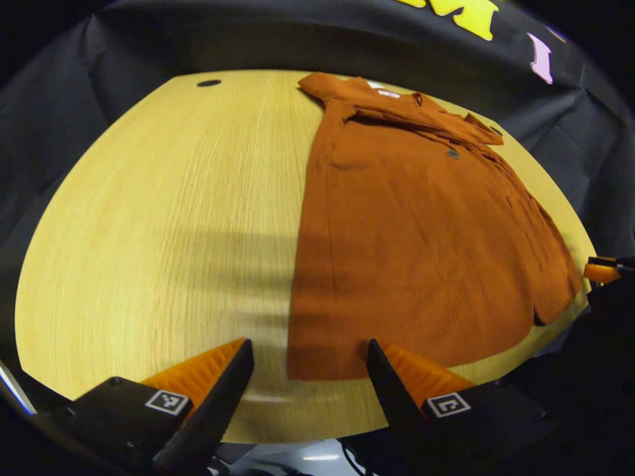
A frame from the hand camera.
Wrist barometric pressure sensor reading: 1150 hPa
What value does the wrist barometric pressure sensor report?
The wrist barometric pressure sensor reports 1150 hPa.

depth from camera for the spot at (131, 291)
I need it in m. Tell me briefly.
Depth: 0.154m.

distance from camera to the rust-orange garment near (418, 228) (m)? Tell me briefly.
Roughly 0.228m.

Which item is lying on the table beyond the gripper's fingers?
A rust-orange garment

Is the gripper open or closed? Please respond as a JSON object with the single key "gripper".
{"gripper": "open"}

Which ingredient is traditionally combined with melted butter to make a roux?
Flour

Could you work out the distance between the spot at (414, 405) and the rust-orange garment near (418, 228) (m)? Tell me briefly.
roughly 0.192m

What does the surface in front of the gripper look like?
It is a light, yellowish tabletop with a wood grain.

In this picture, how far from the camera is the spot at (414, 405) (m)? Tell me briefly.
Around 0.068m.

